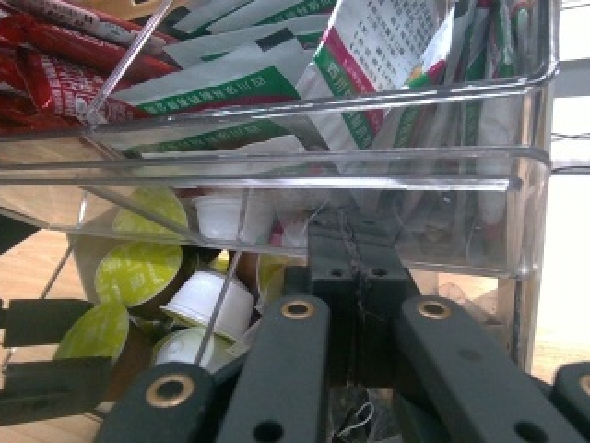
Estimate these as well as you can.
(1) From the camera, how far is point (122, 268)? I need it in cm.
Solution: 24.0
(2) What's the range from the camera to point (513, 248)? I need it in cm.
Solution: 12.2
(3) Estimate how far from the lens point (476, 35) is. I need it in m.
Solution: 0.117
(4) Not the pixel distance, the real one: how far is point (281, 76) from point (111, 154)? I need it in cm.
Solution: 6.6
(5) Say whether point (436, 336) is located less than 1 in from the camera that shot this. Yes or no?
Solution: No
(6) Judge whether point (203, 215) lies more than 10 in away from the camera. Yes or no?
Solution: No
